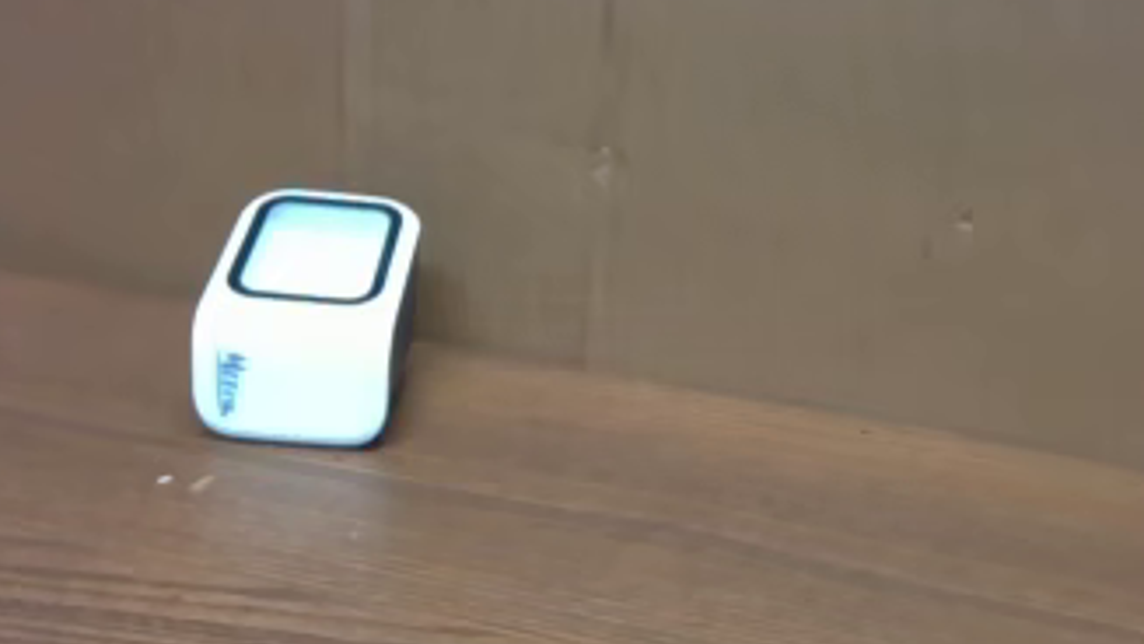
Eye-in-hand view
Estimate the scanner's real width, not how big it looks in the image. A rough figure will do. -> 4 inches
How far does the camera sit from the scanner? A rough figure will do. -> 20 inches
